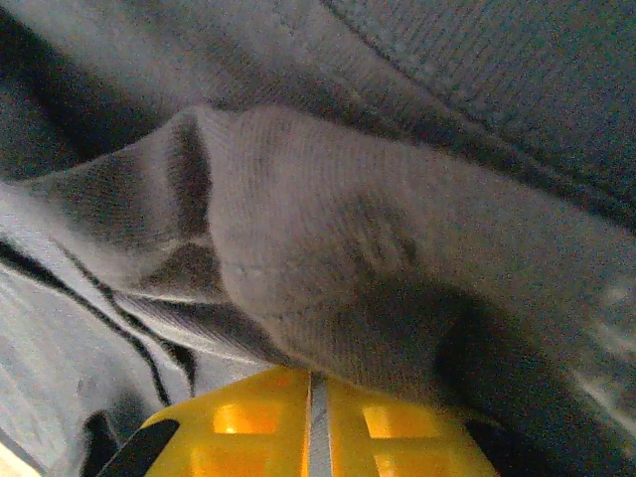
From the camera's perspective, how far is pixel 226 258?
0.282 feet

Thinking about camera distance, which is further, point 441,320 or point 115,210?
point 115,210

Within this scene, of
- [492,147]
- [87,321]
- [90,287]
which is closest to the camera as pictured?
[492,147]

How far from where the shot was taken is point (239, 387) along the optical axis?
76mm

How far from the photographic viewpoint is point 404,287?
75 mm

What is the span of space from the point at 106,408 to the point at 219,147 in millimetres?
156

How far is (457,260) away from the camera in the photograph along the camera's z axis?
0.065 m

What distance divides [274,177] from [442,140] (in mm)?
31

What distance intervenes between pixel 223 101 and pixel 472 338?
67mm

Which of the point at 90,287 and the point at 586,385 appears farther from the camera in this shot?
the point at 90,287

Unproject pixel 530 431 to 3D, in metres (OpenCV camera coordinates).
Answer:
(0.040, 0.036, 0.073)

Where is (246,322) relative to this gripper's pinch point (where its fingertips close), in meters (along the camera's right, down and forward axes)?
(-0.019, -0.013, 0.003)

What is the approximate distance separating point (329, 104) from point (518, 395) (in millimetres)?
63

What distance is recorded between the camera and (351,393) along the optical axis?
7.3cm

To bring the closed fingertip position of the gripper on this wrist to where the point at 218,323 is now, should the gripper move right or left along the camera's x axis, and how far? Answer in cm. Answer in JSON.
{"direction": "left", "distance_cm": 2.7}

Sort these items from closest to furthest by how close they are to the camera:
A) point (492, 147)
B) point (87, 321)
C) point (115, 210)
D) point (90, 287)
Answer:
point (492, 147), point (115, 210), point (90, 287), point (87, 321)

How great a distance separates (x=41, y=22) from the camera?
0.080m

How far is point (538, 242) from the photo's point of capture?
0.058 m

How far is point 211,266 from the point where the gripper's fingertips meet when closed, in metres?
0.038

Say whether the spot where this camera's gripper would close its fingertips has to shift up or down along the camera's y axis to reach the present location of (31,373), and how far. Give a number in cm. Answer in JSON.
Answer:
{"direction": "down", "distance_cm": 3.9}

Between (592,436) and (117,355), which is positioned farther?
(117,355)

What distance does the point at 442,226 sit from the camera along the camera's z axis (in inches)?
2.53

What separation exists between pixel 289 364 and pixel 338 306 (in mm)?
19

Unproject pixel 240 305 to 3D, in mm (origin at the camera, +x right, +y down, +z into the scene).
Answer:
(-17, 15, 88)

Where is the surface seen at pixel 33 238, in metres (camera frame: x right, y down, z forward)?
(-0.092, 0.000, 0.125)

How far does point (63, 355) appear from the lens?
7.07 inches
